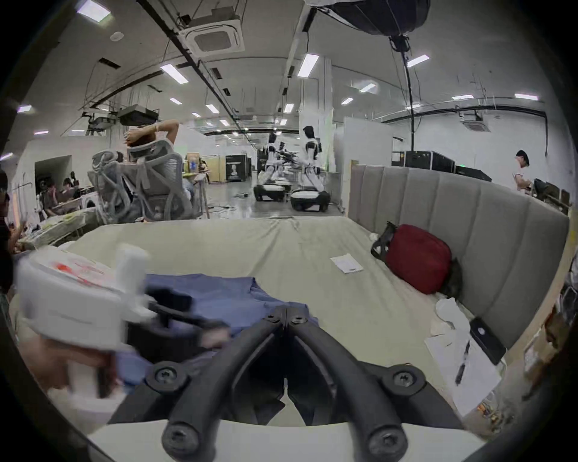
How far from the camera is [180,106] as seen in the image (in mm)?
5003

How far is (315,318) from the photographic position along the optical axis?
35.1cm

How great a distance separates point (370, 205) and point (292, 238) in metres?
0.44

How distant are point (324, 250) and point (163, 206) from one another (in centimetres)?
118.3

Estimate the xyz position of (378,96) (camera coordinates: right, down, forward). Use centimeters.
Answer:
(401.4, -606.7, 539.5)

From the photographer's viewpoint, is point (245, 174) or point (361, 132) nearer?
point (361, 132)

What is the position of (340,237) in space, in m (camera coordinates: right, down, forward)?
(0.244, 0.027, 0.782)

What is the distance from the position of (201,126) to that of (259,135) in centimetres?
274.3

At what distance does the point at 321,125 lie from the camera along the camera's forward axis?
16.612 feet

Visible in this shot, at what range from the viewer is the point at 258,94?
5.79m

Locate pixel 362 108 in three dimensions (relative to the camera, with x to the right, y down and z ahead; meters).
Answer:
(3.258, -5.437, 5.825)

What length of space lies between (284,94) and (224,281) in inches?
292.63

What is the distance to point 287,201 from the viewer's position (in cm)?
379.9

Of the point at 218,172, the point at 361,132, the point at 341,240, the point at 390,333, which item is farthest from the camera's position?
the point at 218,172

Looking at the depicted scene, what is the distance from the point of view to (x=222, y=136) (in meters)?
6.62

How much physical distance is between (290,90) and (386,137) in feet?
16.39

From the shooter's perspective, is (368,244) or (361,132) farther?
(361,132)

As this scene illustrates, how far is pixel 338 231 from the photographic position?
84.9cm

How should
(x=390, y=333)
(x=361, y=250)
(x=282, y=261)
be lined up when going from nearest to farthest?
(x=390, y=333), (x=282, y=261), (x=361, y=250)

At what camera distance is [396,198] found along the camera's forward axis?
0.63 meters

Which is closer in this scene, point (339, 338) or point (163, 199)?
point (339, 338)

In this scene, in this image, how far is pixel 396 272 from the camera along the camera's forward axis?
1.597 feet

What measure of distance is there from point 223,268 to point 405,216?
70.5cm
